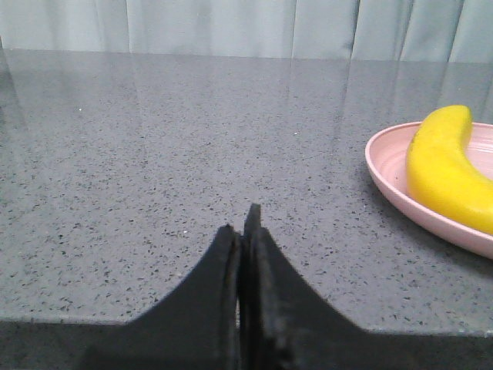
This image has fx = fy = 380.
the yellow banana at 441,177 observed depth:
23.7 cm
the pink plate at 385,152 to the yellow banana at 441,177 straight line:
9.0 cm
